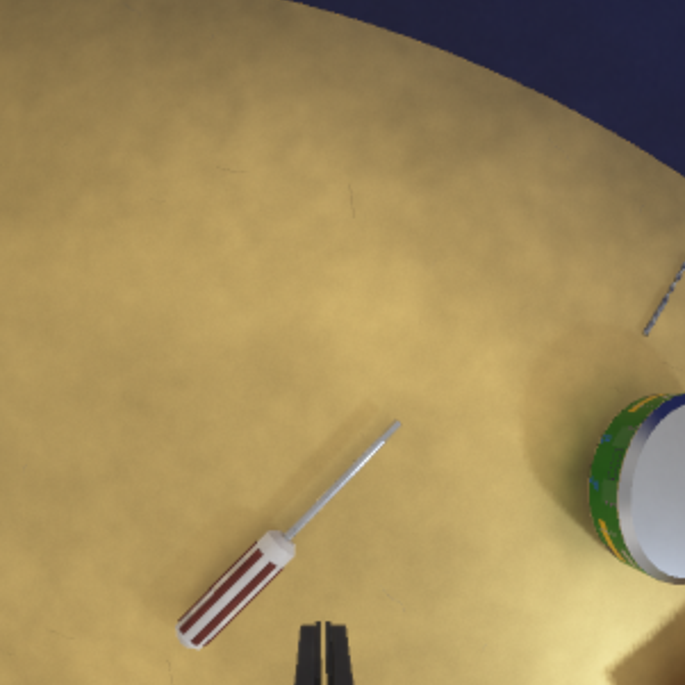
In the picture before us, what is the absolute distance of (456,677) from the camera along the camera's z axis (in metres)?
0.221

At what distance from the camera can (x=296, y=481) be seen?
0.228m

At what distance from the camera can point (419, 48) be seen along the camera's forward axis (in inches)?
10.16

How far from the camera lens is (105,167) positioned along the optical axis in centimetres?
24.0

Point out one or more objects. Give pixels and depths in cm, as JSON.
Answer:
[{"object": "screwdriver", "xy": [258, 565], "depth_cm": 20.8}, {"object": "can", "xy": [674, 485], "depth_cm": 20.4}]

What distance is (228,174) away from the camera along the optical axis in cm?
24.3

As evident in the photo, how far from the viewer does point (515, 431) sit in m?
0.237

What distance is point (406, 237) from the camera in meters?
0.244

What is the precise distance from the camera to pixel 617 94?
0.557 m

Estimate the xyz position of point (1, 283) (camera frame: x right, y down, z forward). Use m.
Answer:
(-0.157, -0.034, 0.231)

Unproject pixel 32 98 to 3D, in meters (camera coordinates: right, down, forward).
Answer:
(-0.152, -0.132, 0.243)
